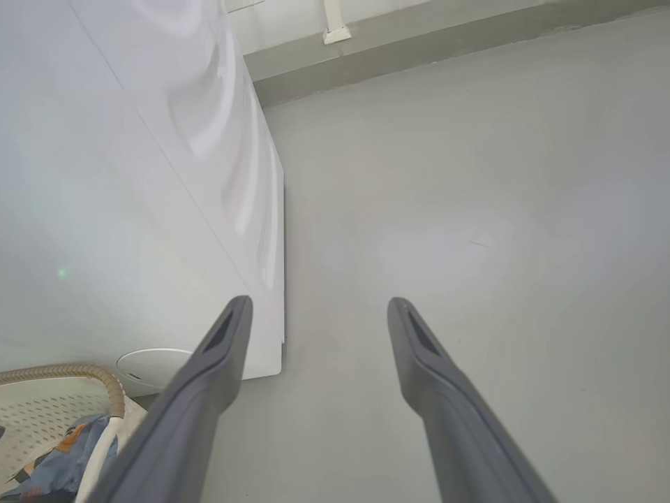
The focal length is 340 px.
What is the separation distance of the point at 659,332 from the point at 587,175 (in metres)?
0.247

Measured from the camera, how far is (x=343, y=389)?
0.379 m

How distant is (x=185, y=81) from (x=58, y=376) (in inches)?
12.25

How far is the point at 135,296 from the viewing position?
24.7 centimetres

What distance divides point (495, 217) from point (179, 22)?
442 millimetres

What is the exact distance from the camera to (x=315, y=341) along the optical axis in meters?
0.423

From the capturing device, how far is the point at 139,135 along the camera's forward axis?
0.620 feet

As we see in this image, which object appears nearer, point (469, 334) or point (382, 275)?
point (469, 334)

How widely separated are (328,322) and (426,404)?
36.6 centimetres

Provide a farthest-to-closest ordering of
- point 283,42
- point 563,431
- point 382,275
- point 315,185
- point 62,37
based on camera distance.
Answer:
point 283,42, point 315,185, point 382,275, point 563,431, point 62,37

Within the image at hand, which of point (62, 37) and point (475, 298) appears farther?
point (475, 298)

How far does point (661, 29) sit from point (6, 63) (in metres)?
1.093

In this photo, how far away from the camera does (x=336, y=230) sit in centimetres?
54.2

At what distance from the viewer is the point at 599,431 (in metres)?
0.310

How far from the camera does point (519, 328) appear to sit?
1.268ft

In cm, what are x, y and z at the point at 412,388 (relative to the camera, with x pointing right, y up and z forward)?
(1.8, -3.3, 8.4)

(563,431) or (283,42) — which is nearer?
(563,431)

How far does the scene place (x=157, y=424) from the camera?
0.060m

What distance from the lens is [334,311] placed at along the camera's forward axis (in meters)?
0.446

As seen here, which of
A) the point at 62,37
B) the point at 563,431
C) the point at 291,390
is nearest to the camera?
the point at 62,37

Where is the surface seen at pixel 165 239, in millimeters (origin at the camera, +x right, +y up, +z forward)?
(-108, 7, 207)

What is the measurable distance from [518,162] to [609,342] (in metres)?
0.307

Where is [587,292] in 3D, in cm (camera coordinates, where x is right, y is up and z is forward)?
(28.0, -4.6, 39.8)
